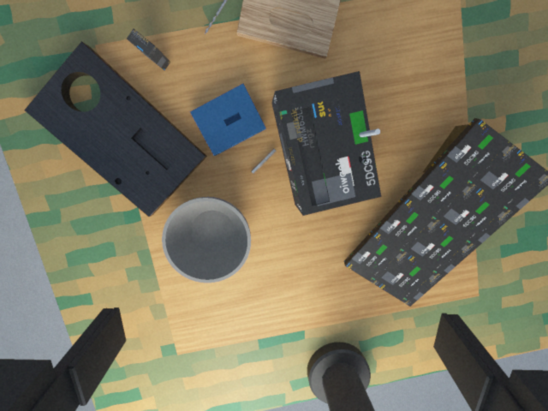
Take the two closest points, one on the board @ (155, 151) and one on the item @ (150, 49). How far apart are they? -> About 1.5in
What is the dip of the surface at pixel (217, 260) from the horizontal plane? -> About 54°
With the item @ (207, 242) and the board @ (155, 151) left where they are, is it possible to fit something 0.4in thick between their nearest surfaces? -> Yes
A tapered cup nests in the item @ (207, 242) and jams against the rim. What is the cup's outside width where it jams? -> About 3.8in
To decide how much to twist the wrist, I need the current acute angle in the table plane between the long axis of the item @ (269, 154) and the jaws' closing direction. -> About 45°
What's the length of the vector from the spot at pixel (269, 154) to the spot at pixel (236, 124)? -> About 2.2in
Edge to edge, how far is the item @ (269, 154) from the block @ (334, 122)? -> About 0.3in
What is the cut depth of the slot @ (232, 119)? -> About 0.3in
